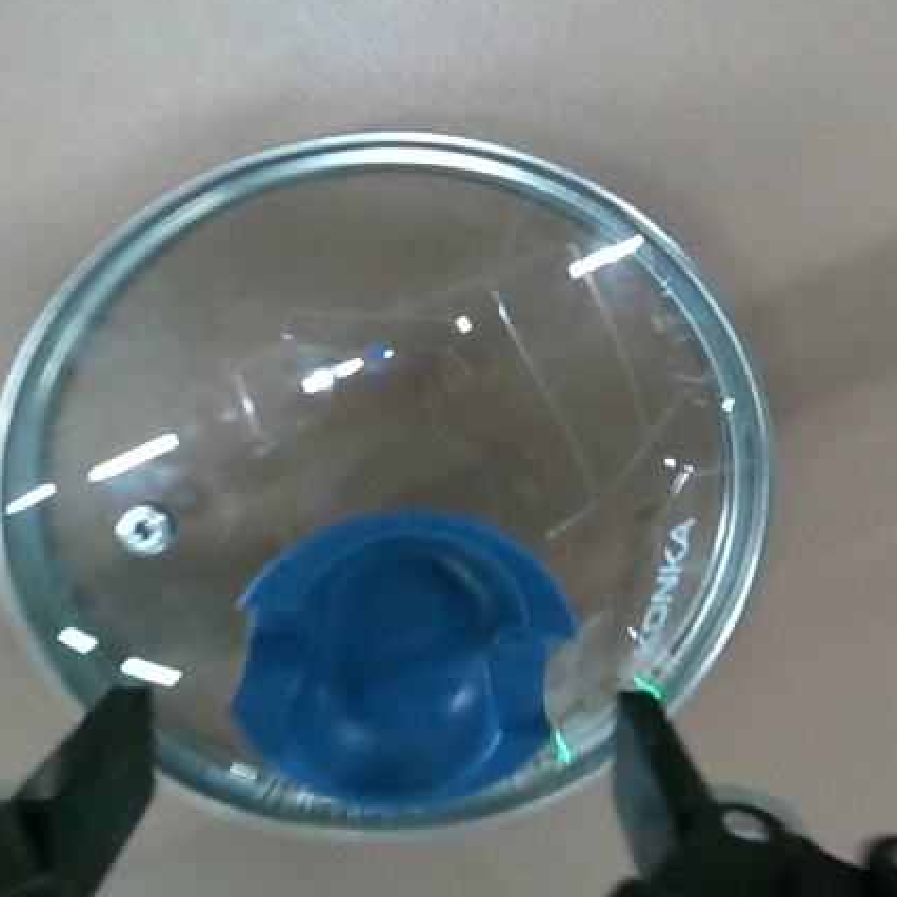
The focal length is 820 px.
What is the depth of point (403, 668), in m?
0.131
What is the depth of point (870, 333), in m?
0.180
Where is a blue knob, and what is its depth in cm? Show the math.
Location: (390, 645)
Opposite edges: (246, 642), (546, 675)
Size in the image = √((546 − 246)² + (675 − 642)²) = 302 px
Real size ≈ 4.9 cm
Depth = focal length × real size ÷ size in the image = 820 × 4.9 ÷ 302 = 13.3 cm
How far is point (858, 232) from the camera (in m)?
0.172
